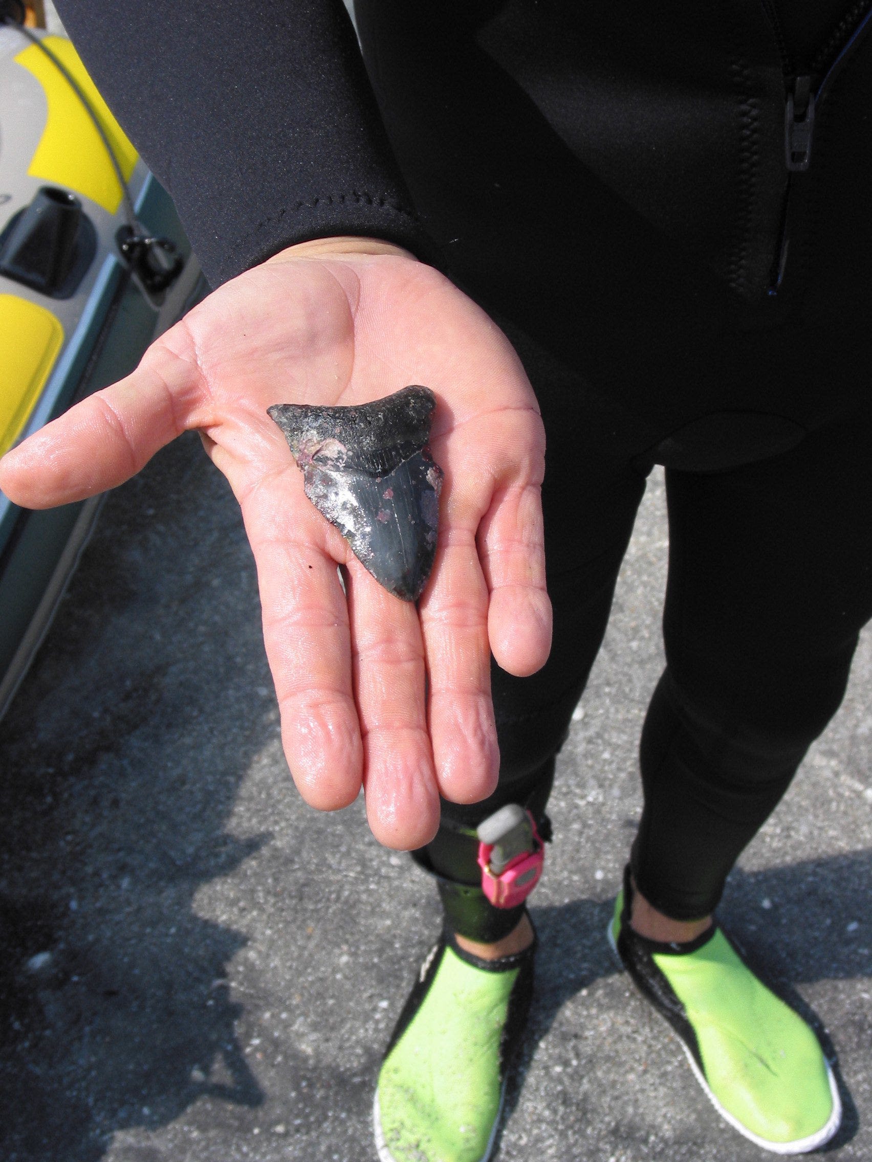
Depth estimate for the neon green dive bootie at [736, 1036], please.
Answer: 91.2 cm, roughly.
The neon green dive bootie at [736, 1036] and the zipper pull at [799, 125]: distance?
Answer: Looks like 62.0 cm.
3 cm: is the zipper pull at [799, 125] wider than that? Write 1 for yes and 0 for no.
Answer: 0
